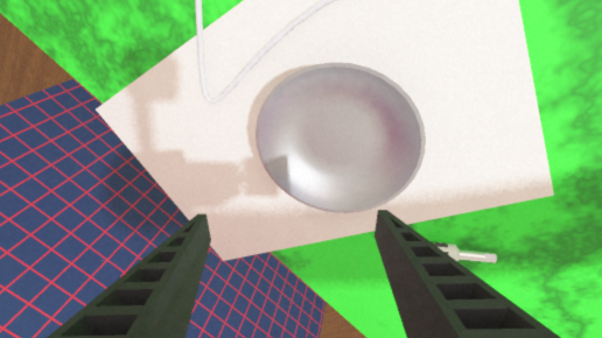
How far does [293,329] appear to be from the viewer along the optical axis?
0.764 meters

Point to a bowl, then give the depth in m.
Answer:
(340, 138), 0.267 m

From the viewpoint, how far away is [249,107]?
0.905ft

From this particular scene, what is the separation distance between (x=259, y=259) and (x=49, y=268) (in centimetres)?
45.5

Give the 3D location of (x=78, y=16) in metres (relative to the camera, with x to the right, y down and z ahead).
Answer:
(-0.201, -0.137, 0.265)

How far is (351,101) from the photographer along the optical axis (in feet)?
0.813

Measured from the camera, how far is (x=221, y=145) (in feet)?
1.004

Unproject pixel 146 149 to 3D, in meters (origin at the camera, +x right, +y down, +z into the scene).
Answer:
(-0.177, -0.022, 0.334)

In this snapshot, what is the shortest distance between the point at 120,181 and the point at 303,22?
576 mm

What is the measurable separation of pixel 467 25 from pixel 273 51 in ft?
0.449

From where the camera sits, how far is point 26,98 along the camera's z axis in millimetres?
572

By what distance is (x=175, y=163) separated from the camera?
335 mm

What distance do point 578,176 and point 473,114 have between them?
9.7cm

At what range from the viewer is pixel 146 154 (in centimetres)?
33.8

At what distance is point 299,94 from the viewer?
248mm
